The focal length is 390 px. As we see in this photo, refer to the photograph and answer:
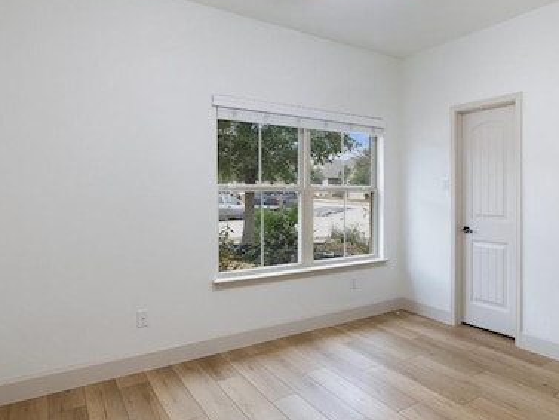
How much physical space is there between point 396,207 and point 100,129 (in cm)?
281

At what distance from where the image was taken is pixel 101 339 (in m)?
2.95

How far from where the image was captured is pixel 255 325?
3.44 meters

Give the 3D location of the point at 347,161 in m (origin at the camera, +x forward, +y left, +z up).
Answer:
(4.00, -0.73, 0.50)

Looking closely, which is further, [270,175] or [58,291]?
[270,175]

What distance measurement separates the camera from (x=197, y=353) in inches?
127

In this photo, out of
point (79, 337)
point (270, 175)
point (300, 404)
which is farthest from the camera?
point (270, 175)

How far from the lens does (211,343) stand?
3.27m

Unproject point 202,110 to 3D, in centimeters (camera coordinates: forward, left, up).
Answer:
(323, 56, 78)

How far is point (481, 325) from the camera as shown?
11.2 ft

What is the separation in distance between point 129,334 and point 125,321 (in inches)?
4.1

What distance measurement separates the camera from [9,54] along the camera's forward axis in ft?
8.89

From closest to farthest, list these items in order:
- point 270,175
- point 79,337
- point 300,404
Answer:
point 300,404 → point 79,337 → point 270,175

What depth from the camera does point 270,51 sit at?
3449 mm

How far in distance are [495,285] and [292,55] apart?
2.76m

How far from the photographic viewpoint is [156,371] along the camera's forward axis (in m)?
3.04

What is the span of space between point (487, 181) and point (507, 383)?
1.73 metres

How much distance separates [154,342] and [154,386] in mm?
362

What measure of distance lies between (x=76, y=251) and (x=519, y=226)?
129 inches

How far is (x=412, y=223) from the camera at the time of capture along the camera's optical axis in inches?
159

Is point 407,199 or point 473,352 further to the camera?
point 407,199

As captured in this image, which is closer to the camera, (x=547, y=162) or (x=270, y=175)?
(x=547, y=162)

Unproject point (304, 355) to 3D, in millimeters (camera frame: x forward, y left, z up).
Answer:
(3119, -222, -1138)
